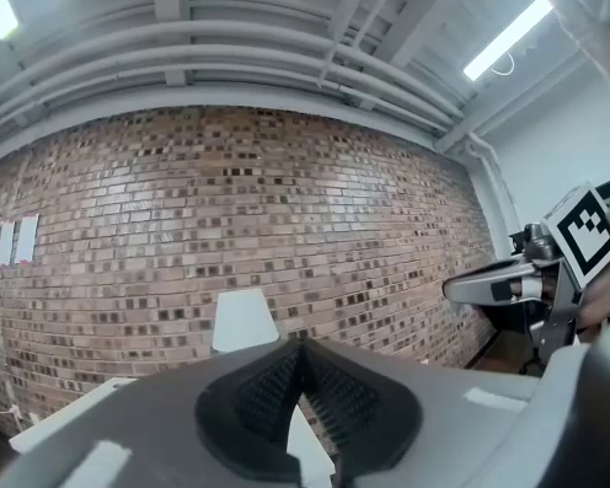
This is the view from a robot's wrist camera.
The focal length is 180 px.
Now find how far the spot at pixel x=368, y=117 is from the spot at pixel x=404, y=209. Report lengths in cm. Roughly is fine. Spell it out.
Ninety-nine centimetres

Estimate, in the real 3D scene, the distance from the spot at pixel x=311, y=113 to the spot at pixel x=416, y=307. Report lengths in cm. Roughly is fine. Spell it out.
One hundred sixty-four centimetres

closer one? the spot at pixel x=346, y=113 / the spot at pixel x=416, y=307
The spot at pixel x=416, y=307

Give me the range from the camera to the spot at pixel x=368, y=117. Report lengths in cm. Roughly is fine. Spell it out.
One hundred fifty-five centimetres

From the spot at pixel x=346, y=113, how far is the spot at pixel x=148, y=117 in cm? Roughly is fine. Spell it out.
One hundred fifty-five centimetres

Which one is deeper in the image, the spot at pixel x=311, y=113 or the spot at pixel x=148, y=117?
The spot at pixel x=311, y=113

